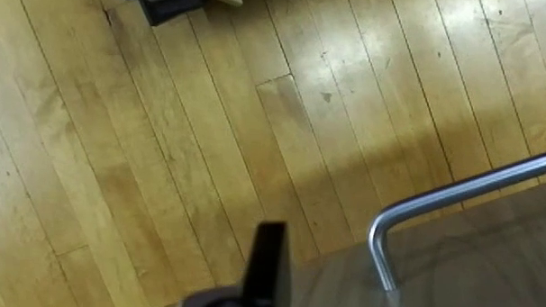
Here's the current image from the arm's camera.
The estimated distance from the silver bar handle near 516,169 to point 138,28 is 33 inches.
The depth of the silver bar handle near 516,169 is 9 inches.
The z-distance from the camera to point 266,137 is 39 inches.
